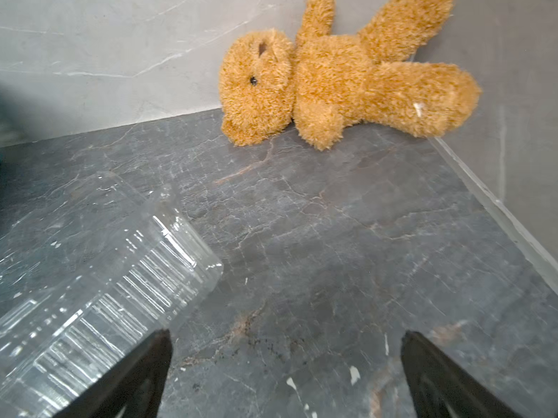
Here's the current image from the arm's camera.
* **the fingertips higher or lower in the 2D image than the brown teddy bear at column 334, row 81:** lower
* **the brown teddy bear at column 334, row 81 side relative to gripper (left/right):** right
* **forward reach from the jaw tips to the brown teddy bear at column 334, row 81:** 0.266 m
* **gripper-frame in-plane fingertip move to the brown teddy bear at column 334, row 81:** right by 0.053 m / up by 0.084 m
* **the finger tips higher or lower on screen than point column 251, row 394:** higher
